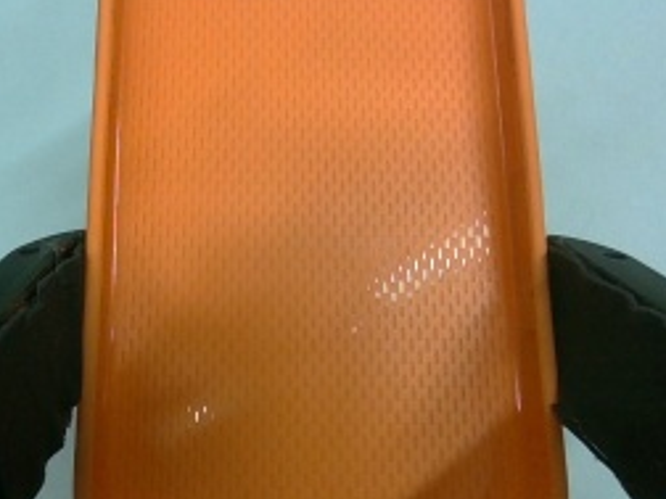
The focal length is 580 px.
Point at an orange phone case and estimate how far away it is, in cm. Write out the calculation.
Pixel: (318, 426)
Endpoints: (88, 248), (543, 248)
Size in pixels = 543 − 88 = 455 px
Real size ≈ 6.9 cm
Depth = focal length × real size / size in pixels = 580 × 6.9 / 455 = 8.8 cm
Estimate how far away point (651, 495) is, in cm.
6.5
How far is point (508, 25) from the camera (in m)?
0.09
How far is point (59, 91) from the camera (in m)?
0.23
